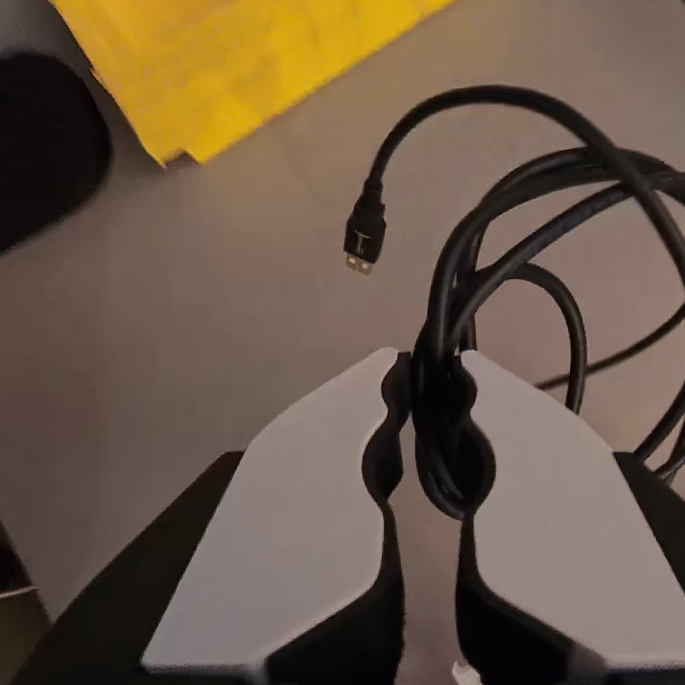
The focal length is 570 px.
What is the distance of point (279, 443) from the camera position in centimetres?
10.0

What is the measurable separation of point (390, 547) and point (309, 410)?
0.037m

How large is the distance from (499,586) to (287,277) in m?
0.344

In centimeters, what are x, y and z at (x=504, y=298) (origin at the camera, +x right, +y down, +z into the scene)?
(10.9, -2.8, 36.2)

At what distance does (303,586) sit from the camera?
0.236ft

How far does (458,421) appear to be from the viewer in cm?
12.5

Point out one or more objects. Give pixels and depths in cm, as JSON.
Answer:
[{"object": "plug", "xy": [362, 234], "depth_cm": 16.1}, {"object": "grey counter", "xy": [215, 356], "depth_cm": 39.7}, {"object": "yellow bin", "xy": [317, 6], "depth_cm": 35.4}]

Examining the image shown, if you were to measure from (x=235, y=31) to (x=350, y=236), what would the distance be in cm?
23.1

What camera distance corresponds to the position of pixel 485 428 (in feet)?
0.320

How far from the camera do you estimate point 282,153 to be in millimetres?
420

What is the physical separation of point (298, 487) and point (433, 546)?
0.908ft

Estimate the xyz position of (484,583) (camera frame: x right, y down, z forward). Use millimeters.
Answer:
(19, 31, 68)

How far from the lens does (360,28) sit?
39.0cm

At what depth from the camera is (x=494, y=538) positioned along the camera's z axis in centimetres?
7.5

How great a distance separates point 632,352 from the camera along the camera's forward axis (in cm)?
33.2
